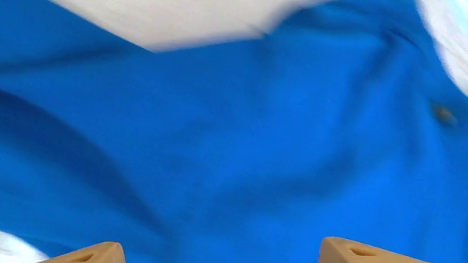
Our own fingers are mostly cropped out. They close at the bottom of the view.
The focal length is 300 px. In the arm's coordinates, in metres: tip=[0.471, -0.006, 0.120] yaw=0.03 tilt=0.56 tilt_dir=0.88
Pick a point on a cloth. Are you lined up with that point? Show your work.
Cloth: pixel (216, 159)
Spot straight below the gripper: (156, 191)
Error right in the picture ≈ 0.038 m
Error up in the picture ≈ 0.019 m
Picture right, in the arm's axes = (cos(yaw), sin(yaw)) = (cos(0.03), sin(0.03)) = (1.000, 0.030)
Picture up, in the arm's axes = (-sin(yaw), cos(yaw)) = (-0.030, 1.000)
Move = error right · picture right + error up · picture up = 0.038 · (1.000, 0.030) + 0.019 · (-0.030, 1.000) = (0.037, 0.020) m
Goal = tip + move = (0.471, -0.006) + (0.037, 0.020) = (0.508, 0.014) m
Distance to move = √(0.037² + 0.020²) = 0.042 m
Lined up (within 0.02 m)? 0.042 ≥ 0.02, so no
